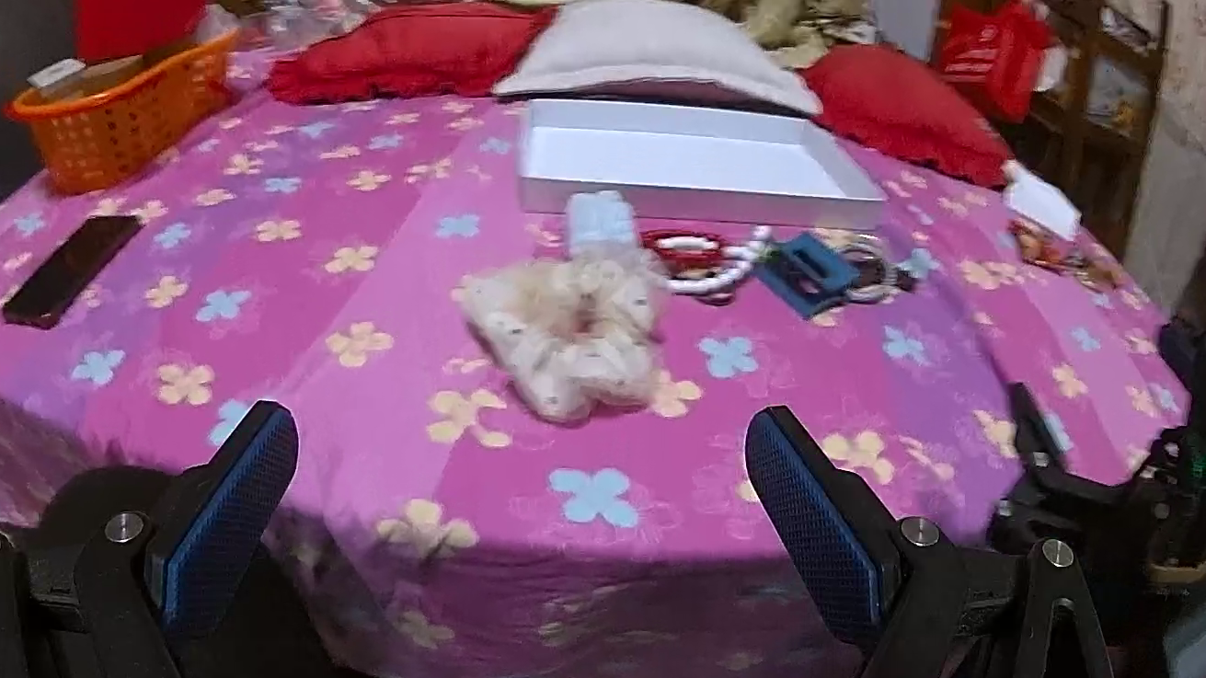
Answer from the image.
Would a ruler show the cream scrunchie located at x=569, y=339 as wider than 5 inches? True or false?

false

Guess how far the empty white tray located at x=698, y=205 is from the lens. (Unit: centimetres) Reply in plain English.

The empty white tray located at x=698, y=205 sits 45.7 centimetres from the camera.

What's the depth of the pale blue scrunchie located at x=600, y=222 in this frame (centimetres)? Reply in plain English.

Along the camera's viewing axis, the pale blue scrunchie located at x=600, y=222 is 39.0 centimetres out.

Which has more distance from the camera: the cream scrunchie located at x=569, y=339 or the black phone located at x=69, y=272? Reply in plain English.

Of the black phone located at x=69, y=272 and the cream scrunchie located at x=569, y=339, the camera is farther from the black phone.

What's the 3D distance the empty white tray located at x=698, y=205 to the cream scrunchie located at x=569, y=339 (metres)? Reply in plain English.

The empty white tray located at x=698, y=205 and the cream scrunchie located at x=569, y=339 sit about 0.212 metres from each other.

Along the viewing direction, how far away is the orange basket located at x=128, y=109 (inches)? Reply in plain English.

In camera coordinates, the orange basket located at x=128, y=109 has a depth of 19.5 inches.

